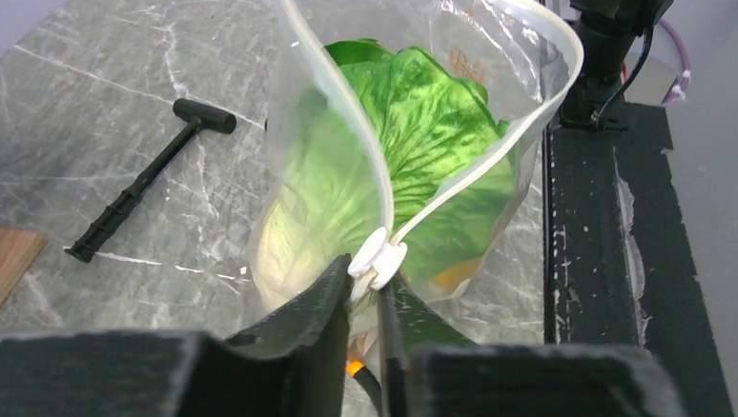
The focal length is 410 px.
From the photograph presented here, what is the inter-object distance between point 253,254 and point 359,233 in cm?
22.8

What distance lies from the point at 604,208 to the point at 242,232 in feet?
1.107

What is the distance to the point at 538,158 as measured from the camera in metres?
0.417

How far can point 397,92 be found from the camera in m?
0.192

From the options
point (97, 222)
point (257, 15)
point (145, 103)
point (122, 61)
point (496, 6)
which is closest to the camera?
point (496, 6)

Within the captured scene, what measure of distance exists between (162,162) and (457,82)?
0.346m

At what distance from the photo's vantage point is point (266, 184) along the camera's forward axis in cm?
41.6

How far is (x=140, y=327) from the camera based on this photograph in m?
0.336

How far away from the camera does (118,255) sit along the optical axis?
377mm

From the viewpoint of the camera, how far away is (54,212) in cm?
41.0

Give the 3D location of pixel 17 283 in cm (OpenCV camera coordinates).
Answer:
(-30.8, 6.6, 36.6)

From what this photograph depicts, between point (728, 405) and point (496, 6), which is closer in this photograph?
point (496, 6)

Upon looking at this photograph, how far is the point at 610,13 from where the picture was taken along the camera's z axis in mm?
385

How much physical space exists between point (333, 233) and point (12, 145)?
1.586 feet

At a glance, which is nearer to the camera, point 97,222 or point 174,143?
point 97,222

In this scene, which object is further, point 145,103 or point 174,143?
point 145,103

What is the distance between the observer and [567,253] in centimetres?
35.2

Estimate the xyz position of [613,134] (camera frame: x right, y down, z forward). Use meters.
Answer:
(0.259, -0.078, 0.427)

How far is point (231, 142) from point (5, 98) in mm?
309

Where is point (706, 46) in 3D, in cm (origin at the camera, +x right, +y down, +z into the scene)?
(42.5, -20.5, 50.5)

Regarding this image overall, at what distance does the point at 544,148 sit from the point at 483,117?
10.81 inches

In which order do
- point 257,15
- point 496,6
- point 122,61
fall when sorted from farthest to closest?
1. point 257,15
2. point 122,61
3. point 496,6

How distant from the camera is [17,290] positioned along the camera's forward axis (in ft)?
1.186
